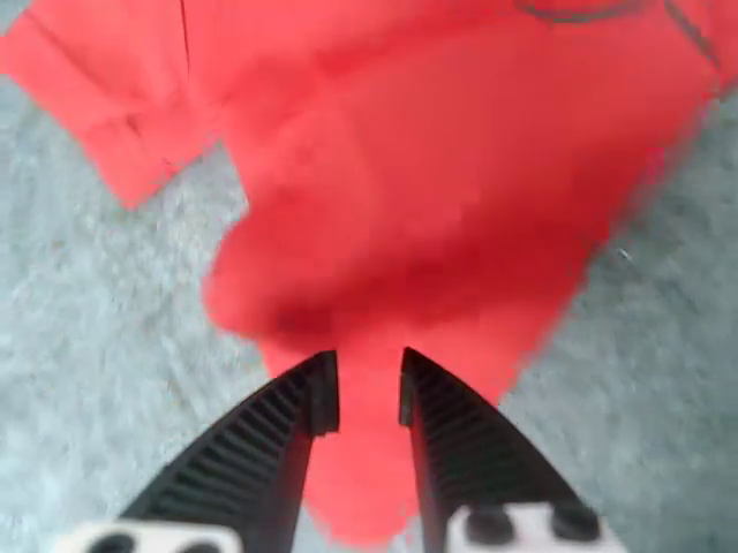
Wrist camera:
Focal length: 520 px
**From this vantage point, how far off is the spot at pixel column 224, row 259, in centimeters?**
Looks like 15.4 cm.

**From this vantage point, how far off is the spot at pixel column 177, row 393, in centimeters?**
Looks like 16.2 cm.

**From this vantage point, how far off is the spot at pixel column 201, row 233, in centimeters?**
Looks like 15.5 cm.

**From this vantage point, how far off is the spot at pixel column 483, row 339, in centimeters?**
Looks like 14.7 cm.

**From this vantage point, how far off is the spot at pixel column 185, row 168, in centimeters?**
Looks like 15.1 cm.

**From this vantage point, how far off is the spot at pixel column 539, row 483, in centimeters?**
Looks like 8.4 cm.

